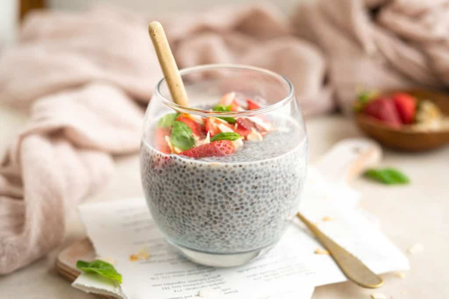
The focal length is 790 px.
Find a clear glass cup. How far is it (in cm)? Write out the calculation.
Location: (234, 181)
Edges: (207, 263), (248, 66)
Size in pixels = √((248 - 207)² + (263 - 66)²) = 201 px
Real size ≈ 10.8 cm
Distance = focal length · real size / size in pixels = 790 · 10.8 / 201 = 42.4 cm
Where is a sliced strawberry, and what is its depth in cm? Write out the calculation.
Location: (211, 149)
Edges: (179, 154), (234, 146)
Size in pixels = √((234 - 179)² + (154 - 146)²) = 56 px
Real size ≈ 2.9 cm
Distance = focal length · real size / size in pixels = 790 · 2.9 / 56 = 40.9 cm
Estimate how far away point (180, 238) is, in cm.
43.1
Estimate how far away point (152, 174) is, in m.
0.423
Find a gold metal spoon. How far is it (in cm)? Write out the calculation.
Location: (345, 259)
Edges: (296, 213), (376, 287)
Size in pixels = √((376 - 296)² + (287 - 213)²) = 109 px
Real size ≈ 6.1 cm
Distance = focal length · real size / size in pixels = 790 · 6.1 / 109 = 44.2 cm
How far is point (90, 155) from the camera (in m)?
0.557
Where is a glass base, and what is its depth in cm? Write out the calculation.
Location: (222, 256)
Edges: (170, 243), (269, 250)
Size in pixels = √((269 - 170)² + (250 - 243)²) = 99 px
Real size ≈ 5.5 cm
Distance = focal length · real size / size in pixels = 790 · 5.5 / 99 = 43.9 cm
